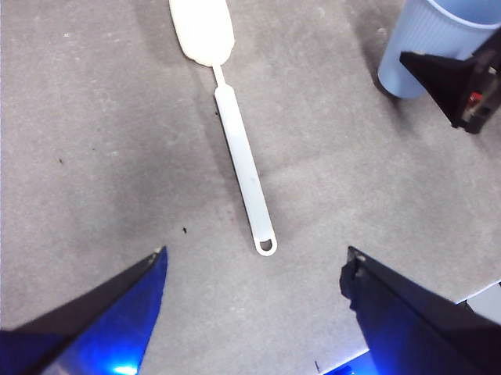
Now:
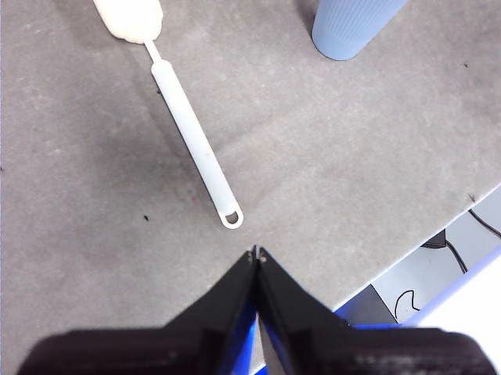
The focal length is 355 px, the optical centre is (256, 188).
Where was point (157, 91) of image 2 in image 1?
[215, 112]
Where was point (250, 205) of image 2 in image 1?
[285, 236]
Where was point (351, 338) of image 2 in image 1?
on the gripper
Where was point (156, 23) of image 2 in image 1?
[226, 49]
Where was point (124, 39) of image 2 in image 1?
[194, 60]
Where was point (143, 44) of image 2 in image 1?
[211, 67]
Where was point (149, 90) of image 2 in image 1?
[208, 110]
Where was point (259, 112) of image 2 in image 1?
[307, 147]
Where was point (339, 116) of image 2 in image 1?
[385, 163]
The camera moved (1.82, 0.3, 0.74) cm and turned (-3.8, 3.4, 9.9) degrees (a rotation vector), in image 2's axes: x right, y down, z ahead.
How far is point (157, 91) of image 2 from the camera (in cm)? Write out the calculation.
Same point in image 1: (215, 112)
Lens distortion: small
Without the rotation = (215, 112) rotated by (3.8, -3.4, -9.9) degrees = (178, 97)
Shift in x = 178 - 157 = 21 px
Pixels from centre = 178 - 256 = -78 px
Depth = (focal length * move right - pixels from centre * move ahead) / shift = (355 * 1.82 - (-78) * 0.74) / 21 = (646.1 - (-57.72)) / 21 = 703.82 / 21 = 33.5 cm
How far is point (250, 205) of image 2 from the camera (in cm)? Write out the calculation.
Same point in image 1: (285, 236)
Lens distortion: small
Without the rotation = (285, 236) rotated by (3.8, -3.4, -9.9) degrees = (270, 208)
Shift in x = 270 - 250 = 20 px
Pixels from centre = 270 - 256 = 14 px
Depth = (focal length * move right - pixels from centre * move ahead) / shift = (355 * 1.82 - 14 * 0.74) / 20 = (646.1 - 10.36) / 20 = 635.74 / 20 = 31.8 cm
